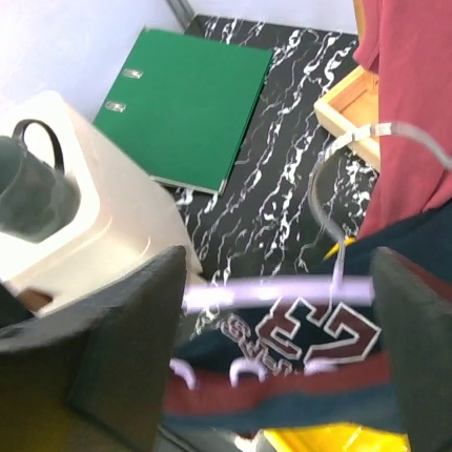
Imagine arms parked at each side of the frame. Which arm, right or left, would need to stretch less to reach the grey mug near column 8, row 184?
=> Left
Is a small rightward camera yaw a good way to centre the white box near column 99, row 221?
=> No
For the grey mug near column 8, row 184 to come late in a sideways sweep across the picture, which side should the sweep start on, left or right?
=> Right
